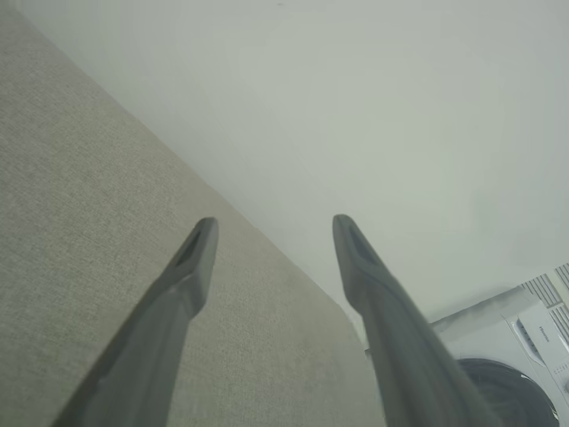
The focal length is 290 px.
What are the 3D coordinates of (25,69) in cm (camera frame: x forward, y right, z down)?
(25.7, -24.2, -13.4)

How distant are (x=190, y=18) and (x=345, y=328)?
0.681 m

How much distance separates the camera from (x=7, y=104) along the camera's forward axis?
0.722ft

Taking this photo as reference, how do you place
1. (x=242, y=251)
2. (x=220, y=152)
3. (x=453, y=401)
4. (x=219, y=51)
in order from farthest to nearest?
(x=220, y=152) > (x=219, y=51) > (x=242, y=251) > (x=453, y=401)

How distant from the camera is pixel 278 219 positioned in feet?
2.486

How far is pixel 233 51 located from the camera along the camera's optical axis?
50.7 cm

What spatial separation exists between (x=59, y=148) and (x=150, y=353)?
257 mm

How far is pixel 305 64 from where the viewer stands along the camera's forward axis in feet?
1.761

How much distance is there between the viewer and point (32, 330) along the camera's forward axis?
6.46 inches

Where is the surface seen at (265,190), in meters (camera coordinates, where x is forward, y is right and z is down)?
(0.696, -0.046, -0.057)

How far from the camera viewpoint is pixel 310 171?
68.2 cm

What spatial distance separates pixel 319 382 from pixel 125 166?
0.375m

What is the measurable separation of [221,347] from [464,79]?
680 mm

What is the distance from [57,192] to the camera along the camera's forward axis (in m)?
0.220

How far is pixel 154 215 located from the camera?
11.76 inches

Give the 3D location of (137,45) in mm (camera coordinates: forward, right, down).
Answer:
(480, -253, -287)

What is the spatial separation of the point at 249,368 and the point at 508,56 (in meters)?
0.748

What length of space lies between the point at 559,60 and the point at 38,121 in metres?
0.913

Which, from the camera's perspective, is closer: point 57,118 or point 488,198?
point 57,118

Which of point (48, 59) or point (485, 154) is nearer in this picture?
point (48, 59)

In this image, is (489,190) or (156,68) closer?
(156,68)

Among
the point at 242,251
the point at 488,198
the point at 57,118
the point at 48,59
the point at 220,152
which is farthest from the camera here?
the point at 488,198

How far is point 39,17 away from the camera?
434 millimetres
